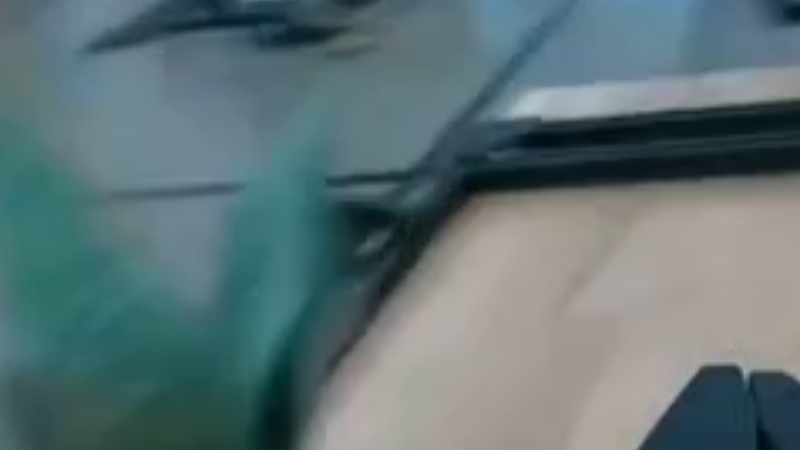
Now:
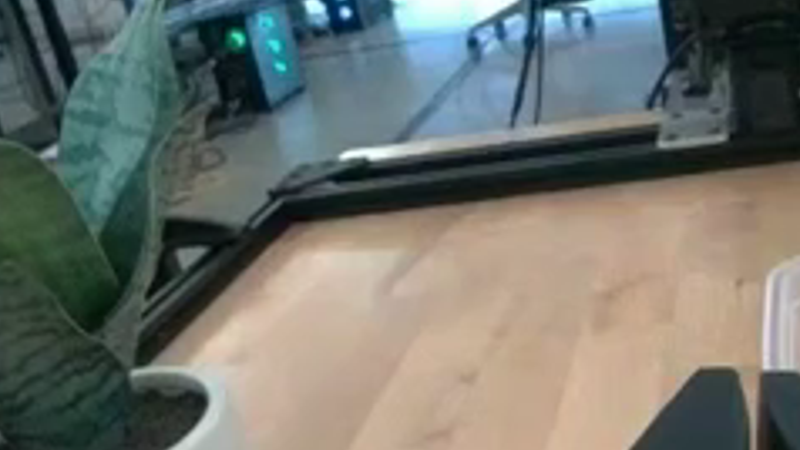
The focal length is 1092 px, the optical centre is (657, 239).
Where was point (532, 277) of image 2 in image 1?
[724, 302]
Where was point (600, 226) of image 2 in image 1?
[799, 232]
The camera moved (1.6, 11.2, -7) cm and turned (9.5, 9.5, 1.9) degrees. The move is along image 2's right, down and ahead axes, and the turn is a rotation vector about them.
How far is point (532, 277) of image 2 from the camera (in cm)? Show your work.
Same point in image 1: (724, 302)
Lens distortion: small
Corrected for the turn = (724, 302) rotated by (-9.5, -9.5, -1.9) degrees = (547, 489)
Shift in y = 489 − 277 = 212 px
Pixels from centre = 489 − 239 = 250 px
Depth = (focal length × move down − pixels from centre × move ahead) ÷ shift = (1092 × 11.2 − 250 × (-7)) ÷ 212 = (12230.4 − (-1750)) ÷ 212 = 13980.4 ÷ 212 = 65.9 cm
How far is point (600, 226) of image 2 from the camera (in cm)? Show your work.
Same point in image 1: (799, 232)
Lens distortion: small
Corrected for the turn = (799, 232) rotated by (-9.5, -9.5, -1.9) degrees = (620, 413)
Shift in y = 413 − 226 = 187 px
Pixels from centre = 413 − 239 = 174 px
Depth = (focal length × move down − pixels from centre × move ahead) ÷ shift = (1092 × 11.2 − 174 × (-7)) ÷ 187 = (12230.4 − (-1218)) ÷ 187 = 13448.4 ÷ 187 = 71.9 cm
